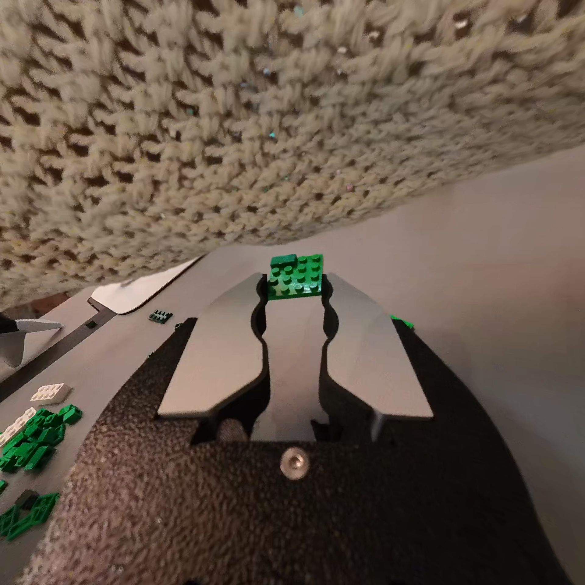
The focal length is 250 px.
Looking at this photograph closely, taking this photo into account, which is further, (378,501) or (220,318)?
(220,318)

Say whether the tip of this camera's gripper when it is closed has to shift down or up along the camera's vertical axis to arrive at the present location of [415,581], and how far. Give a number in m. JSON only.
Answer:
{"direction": "down", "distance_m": 0.053}

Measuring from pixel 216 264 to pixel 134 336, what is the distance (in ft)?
0.462

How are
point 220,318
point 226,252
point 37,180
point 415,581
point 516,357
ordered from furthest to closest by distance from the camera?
point 226,252 > point 516,357 > point 220,318 > point 37,180 > point 415,581

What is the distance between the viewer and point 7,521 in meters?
0.168

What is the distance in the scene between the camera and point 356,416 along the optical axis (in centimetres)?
6.7

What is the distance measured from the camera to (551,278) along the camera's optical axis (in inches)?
7.02

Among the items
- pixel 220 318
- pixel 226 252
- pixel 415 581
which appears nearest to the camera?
pixel 415 581

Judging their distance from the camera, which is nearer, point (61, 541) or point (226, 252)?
point (61, 541)

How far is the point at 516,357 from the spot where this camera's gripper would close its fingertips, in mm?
142

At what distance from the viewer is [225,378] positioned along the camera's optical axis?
0.071 meters

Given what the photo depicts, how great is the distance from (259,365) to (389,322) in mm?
51

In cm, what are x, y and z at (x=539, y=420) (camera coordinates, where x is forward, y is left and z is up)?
(12.3, -12.4, -6.4)

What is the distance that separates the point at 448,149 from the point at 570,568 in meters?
0.154

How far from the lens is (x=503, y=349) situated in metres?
0.153

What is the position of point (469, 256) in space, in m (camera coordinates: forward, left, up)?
(0.220, -0.158, 0.033)

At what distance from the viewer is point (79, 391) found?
250mm

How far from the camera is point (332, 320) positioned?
97 millimetres

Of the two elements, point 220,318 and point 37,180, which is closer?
point 37,180

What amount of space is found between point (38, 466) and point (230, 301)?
0.241m

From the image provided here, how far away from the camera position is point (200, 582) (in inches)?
1.44

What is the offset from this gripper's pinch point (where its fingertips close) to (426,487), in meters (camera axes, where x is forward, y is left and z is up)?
(-0.097, -0.025, -0.046)

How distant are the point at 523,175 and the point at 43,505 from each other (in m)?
0.536

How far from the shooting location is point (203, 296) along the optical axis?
1.013 ft

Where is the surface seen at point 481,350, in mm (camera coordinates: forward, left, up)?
(157, -121, -37)

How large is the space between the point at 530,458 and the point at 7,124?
21.3cm

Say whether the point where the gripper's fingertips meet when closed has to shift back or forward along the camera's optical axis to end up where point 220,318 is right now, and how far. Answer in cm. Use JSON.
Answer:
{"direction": "back", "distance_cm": 5.0}
